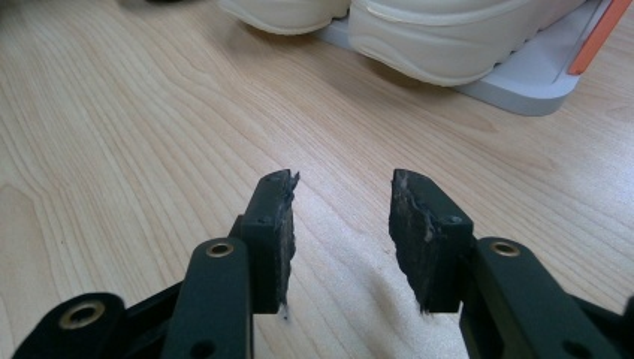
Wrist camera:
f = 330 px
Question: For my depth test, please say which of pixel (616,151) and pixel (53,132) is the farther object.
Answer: pixel (53,132)

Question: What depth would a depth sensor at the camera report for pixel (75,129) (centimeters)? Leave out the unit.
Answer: 20.0

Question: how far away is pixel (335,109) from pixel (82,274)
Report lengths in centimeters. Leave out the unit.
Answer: 15.0

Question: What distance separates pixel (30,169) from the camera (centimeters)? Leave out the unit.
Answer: 18.3

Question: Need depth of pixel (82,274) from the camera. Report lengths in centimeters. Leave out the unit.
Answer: 14.4

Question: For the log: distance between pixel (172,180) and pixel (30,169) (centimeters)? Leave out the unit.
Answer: 8.8

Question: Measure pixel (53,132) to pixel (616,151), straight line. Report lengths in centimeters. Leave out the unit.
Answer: 31.4

